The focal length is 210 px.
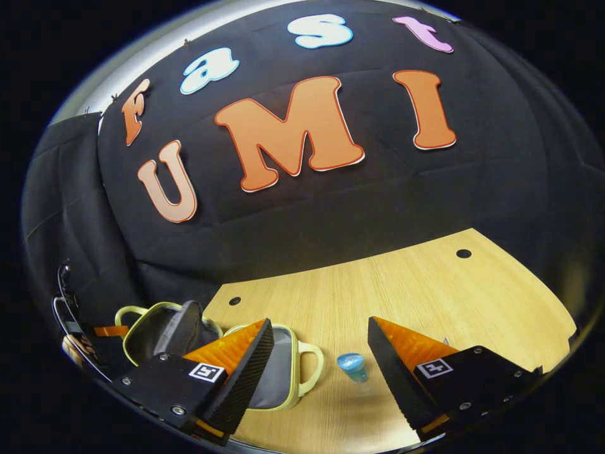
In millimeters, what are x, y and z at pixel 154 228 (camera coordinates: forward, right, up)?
(741, -677, -2)

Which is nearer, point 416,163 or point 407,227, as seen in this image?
point 416,163

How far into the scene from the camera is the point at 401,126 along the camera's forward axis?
45.9 cm

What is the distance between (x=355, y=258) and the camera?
28.15 inches

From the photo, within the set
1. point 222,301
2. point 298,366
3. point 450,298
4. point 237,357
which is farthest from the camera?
point 222,301

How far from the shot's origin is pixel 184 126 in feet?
1.719

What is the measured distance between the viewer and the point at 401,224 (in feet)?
2.040

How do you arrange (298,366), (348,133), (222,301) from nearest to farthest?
(298,366) < (348,133) < (222,301)

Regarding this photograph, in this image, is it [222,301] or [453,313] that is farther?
[222,301]

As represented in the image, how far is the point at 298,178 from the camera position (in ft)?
1.924

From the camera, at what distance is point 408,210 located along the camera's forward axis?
59.3cm

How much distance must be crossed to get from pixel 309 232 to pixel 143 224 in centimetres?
78.7

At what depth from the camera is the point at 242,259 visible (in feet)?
2.532

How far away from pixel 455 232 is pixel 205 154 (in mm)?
950

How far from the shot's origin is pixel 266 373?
32.7 cm

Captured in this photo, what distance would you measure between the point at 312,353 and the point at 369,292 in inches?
10.09

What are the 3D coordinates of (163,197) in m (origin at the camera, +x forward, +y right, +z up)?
(0.658, -0.556, 0.136)

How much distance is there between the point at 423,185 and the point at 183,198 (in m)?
0.830

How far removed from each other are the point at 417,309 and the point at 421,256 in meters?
0.247

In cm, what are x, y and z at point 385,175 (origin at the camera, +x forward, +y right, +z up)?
(54.7, 24.5, 17.6)

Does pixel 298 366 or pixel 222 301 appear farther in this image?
pixel 222 301

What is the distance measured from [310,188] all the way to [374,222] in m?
0.244

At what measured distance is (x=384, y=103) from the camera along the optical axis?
0.431 m
